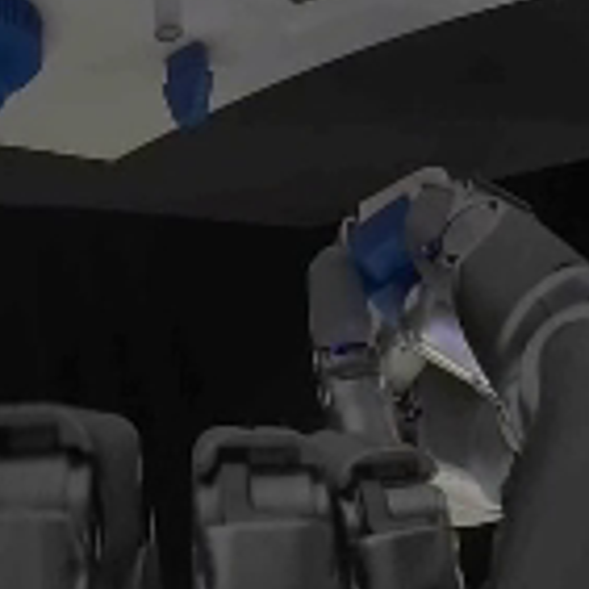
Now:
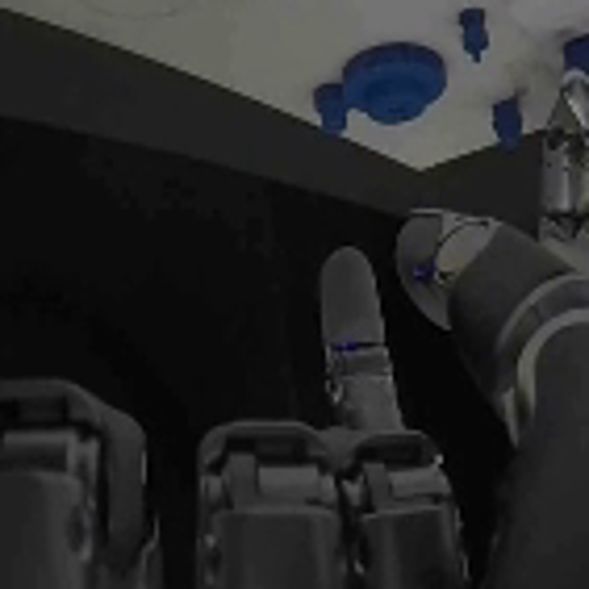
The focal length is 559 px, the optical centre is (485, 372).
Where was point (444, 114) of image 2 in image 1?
[97, 86]
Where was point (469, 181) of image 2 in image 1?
[200, 166]
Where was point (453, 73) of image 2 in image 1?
[65, 20]
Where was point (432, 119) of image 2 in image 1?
[80, 95]
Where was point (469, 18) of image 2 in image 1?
out of view
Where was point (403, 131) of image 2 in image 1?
[50, 118]
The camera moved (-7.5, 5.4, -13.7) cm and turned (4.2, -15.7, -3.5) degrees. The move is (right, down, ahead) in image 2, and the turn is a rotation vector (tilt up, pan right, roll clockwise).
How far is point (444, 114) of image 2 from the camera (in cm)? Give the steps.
Same point in image 1: (97, 86)
Lens distortion: too large to triangulate
Depth ≈ 38.4 cm
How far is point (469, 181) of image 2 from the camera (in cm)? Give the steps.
Same point in image 1: (200, 166)
Lens distortion: too large to triangulate
Depth ≈ 54.7 cm
